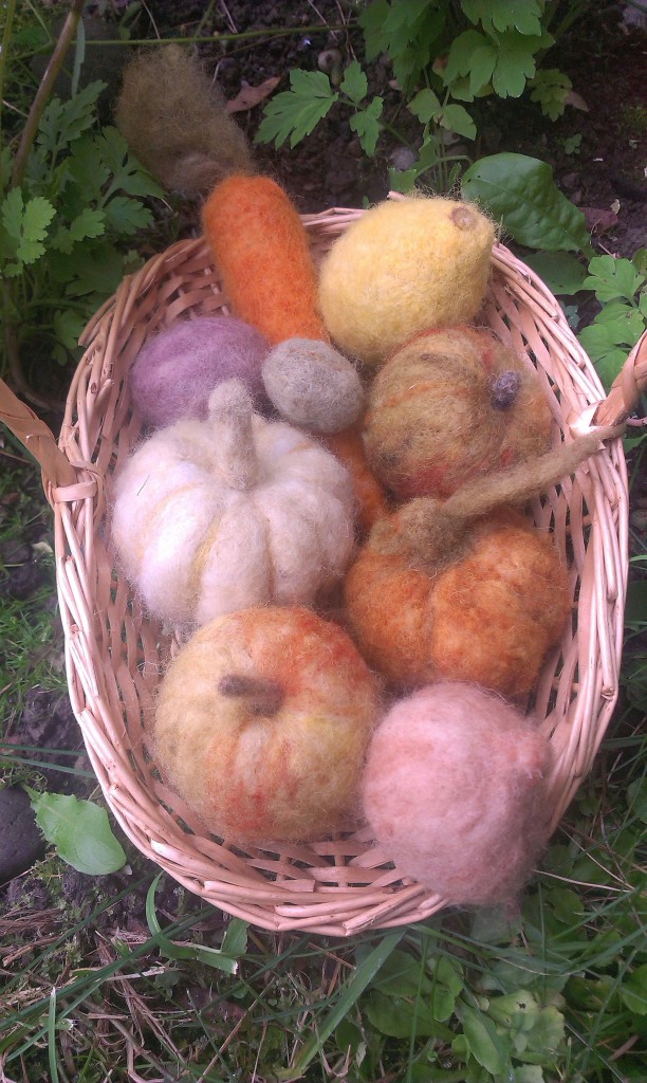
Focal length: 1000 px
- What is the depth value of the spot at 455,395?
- approximately 0.316 meters
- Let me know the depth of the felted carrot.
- approximately 0.368 meters
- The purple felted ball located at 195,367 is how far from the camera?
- approximately 0.345 meters
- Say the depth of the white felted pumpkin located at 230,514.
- approximately 0.306 meters
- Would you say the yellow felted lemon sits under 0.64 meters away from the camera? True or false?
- true
